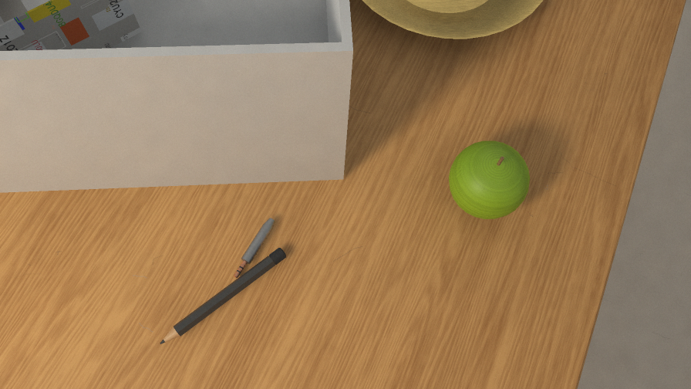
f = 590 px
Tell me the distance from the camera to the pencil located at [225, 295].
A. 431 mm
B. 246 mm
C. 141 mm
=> A.
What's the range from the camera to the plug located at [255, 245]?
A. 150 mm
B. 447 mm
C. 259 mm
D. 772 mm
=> B.
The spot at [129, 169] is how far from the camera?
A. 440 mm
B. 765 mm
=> A.
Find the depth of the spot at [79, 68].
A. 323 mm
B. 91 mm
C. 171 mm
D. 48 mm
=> A.
